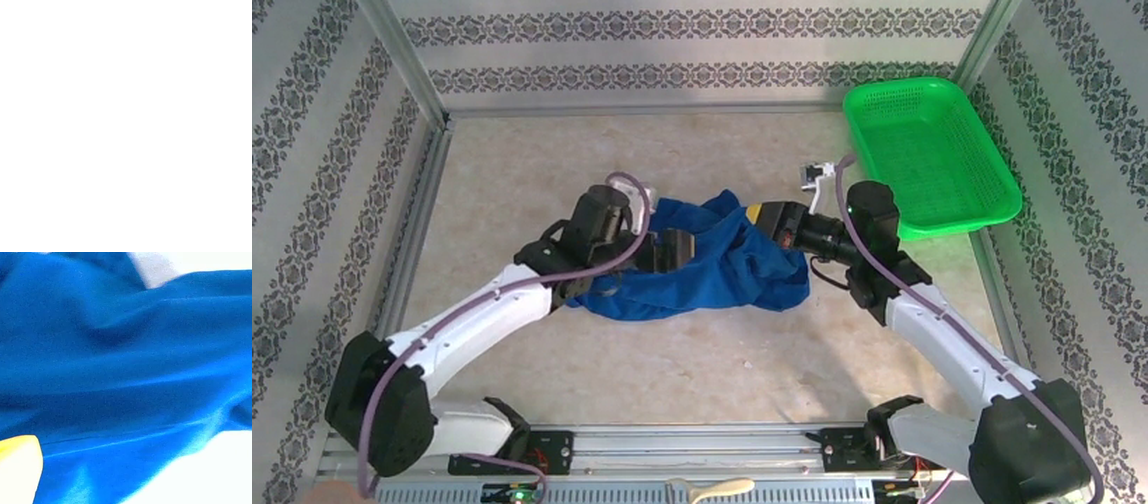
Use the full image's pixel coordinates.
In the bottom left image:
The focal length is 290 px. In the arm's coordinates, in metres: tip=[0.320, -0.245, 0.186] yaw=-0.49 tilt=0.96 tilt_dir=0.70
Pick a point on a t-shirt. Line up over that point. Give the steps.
T-shirt: pixel (146, 353)
Going straight down, the gripper lands at: (69, 460)
Offset right in the image: about 0.026 m
Offset up in the image: about 0.062 m
Image right, in the arm's axes = (cos(yaw), sin(yaw)) = (cos(-0.49), sin(-0.49)) = (0.882, -0.471)
Image up, in the arm's axes = (-sin(yaw), cos(yaw)) = (0.471, 0.882)
Move = offset right * image right + offset up * image up = 0.026 * (0.882, -0.471) + 0.062 * (0.471, 0.882) = (0.052, 0.042) m
New position = tip + move = (0.320, -0.245) + (0.052, 0.042) = (0.372, -0.203) m
Distance to move = sqrt(0.052^2 + 0.042^2) = 0.067 m
Lined up already (within 0.02 m)? 0.067 >= 0.02, so no
